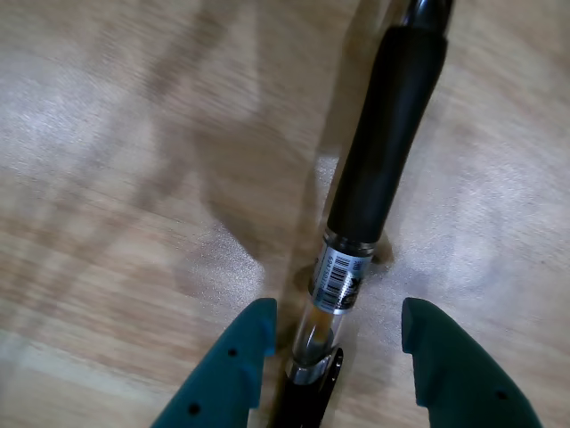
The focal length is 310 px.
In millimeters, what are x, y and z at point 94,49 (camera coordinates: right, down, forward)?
(-61, -68, 114)

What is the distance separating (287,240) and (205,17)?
8.6cm

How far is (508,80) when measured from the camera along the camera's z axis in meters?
0.105

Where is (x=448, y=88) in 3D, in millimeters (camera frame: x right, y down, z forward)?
(66, -51, 108)

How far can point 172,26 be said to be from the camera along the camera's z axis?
11.0 centimetres

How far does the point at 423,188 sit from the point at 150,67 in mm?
111

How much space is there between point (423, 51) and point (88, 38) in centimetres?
11.4

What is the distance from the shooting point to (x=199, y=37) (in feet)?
0.362

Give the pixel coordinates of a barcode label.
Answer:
(338,279)

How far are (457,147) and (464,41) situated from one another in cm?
3.5

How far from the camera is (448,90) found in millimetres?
109

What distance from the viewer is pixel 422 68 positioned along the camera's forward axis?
9.3 cm

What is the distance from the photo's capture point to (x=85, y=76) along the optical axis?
117 mm

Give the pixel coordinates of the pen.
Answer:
(374, 170)

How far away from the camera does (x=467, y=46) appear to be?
0.105m

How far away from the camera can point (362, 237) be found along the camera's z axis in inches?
4.22

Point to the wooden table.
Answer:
[108, 178]
